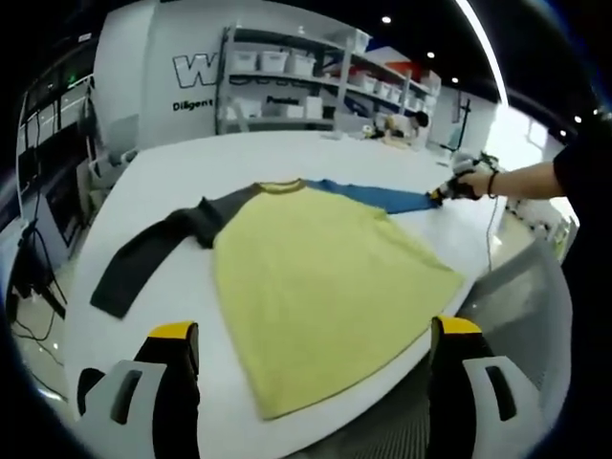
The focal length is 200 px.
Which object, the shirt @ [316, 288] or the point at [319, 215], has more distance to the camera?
point at [319, 215]
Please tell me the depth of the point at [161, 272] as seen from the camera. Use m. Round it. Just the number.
0.23
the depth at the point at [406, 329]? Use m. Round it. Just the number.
0.21
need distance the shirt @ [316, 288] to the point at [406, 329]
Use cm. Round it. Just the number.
13
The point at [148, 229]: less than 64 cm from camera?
Yes.
